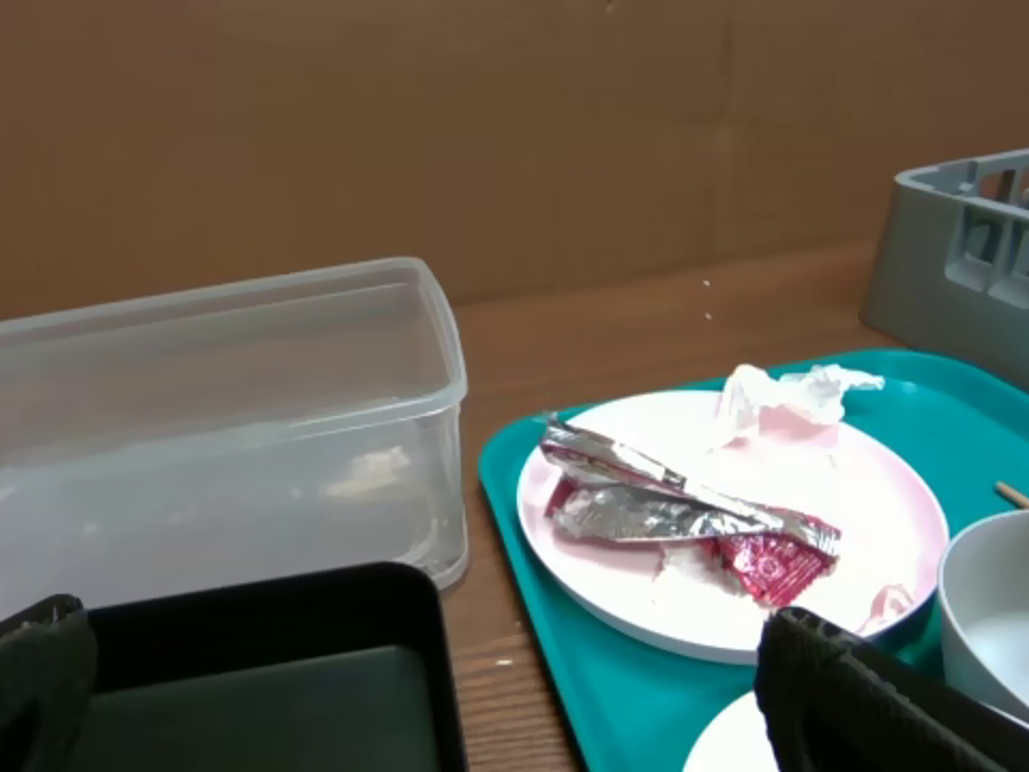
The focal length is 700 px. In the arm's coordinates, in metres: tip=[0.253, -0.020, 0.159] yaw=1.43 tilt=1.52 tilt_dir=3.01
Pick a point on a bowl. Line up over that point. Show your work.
Bowl: pixel (1023, 590)
Going straight down, the gripper lands: below the picture
Gap right in the picture ≈ 0.214 m
Gap up in the picture ≈ 0.128 m
Picture right, in the arm's axes = (cos(yaw), sin(yaw)) = (cos(1.43), sin(1.43)) = (0.140, 0.990)
Picture up, in the arm's axes = (-sin(yaw), cos(yaw)) = (-0.990, 0.140)
Move = gap right × picture right + gap up × picture up = 0.214 × (0.140, 0.990) + 0.128 × (-0.990, 0.140) = (-0.097, 0.230) m
New position = tip + move = (0.253, -0.020) + (-0.097, 0.230) = (0.156, 0.210) m
Distance to move = √((-0.097)² + 0.230²) = 0.250 m
Lined up before the move (within 0.02 m)? 0.250 ≥ 0.02, so no
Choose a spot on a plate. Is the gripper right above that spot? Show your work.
Plate: pixel (819, 470)
Going straight down, the gripper lands: below the picture
Gap right in the picture ≈ 0.183 m
Gap up in the picture ≈ 0.224 m
Picture right, in the arm's axes = (cos(yaw), sin(yaw)) = (cos(1.43), sin(1.43)) = (0.140, 0.990)
Picture up, in the arm's axes = (-sin(yaw), cos(yaw)) = (-0.990, 0.140)
Move = gap right × picture right + gap up × picture up = 0.183 × (0.140, 0.990) + 0.224 × (-0.990, 0.140) = (-0.196, 0.213) m
New position = tip + move = (0.253, -0.020) + (-0.196, 0.213) = (0.057, 0.193) m
Distance to move = √((-0.196)² + 0.213²) = 0.289 m
Lined up (within 0.02 m)? 0.289 ≥ 0.02, so no
